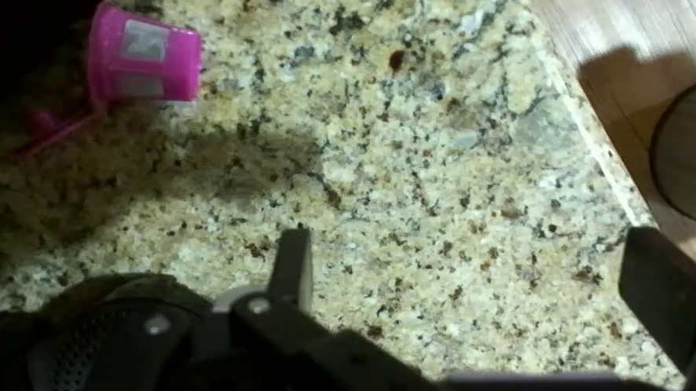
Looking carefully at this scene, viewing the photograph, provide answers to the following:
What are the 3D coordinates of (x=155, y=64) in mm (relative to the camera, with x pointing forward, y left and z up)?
(275, 91, 62)

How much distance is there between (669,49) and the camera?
108.8 cm

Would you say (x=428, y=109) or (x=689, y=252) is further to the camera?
(x=689, y=252)

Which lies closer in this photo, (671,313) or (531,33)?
(671,313)

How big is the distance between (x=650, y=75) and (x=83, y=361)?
3.665ft

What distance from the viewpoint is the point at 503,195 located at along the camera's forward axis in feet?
1.033

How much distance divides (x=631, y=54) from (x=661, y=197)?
0.295 metres

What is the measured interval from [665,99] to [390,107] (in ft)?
3.306

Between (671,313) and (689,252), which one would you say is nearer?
(671,313)

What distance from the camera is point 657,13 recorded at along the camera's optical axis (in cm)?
107.6

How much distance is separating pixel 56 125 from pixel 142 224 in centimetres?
7.1

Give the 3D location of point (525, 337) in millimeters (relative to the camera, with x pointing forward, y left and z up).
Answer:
(333, -103, -83)

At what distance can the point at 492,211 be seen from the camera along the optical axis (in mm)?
317

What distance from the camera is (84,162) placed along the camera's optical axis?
331mm

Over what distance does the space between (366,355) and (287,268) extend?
47 mm

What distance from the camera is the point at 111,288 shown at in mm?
348

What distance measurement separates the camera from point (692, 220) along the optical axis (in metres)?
1.155

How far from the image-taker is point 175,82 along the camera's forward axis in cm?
28.0

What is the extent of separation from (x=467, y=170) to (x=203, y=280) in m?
0.165

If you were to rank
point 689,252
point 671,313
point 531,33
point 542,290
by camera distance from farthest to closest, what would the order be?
point 689,252
point 542,290
point 531,33
point 671,313

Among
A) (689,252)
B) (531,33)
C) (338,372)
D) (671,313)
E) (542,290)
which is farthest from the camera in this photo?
(689,252)

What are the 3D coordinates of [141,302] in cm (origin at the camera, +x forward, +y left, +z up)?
(31.6, 11.2, -5.8)

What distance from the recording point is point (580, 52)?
1.101 meters
